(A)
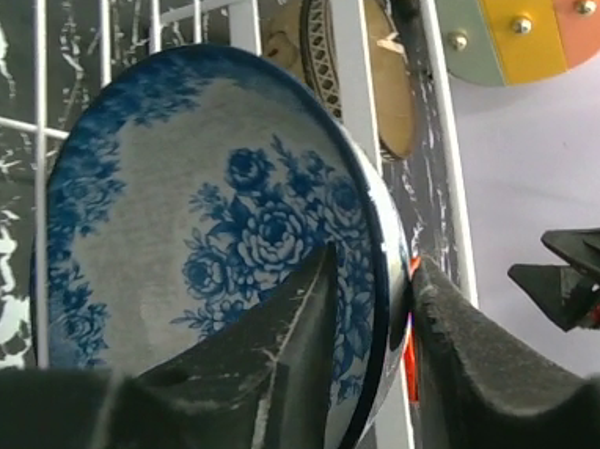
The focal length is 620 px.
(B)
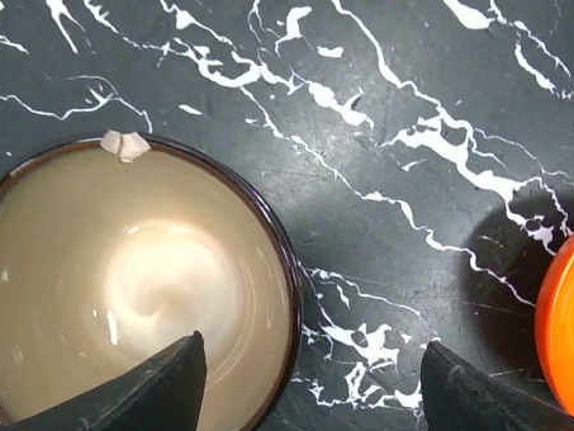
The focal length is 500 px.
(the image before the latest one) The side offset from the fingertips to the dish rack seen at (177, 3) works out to 4 inches to the left.
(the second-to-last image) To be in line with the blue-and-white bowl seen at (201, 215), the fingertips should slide 2 inches to the left.
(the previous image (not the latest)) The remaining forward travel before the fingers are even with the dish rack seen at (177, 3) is 8 inches.
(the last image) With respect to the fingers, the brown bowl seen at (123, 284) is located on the left.
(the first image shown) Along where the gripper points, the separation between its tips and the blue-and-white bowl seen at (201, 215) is 1 inch.
